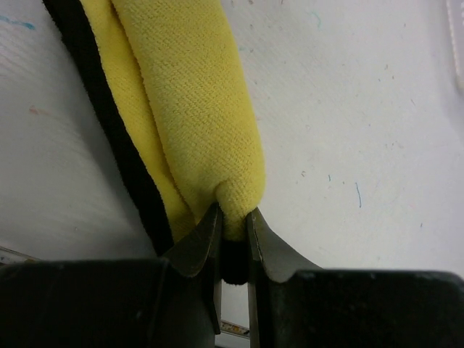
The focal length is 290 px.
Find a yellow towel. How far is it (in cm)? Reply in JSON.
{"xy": [171, 67], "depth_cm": 12.7}
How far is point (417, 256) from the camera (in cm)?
32.7
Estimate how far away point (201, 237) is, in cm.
10.0
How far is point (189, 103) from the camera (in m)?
0.13
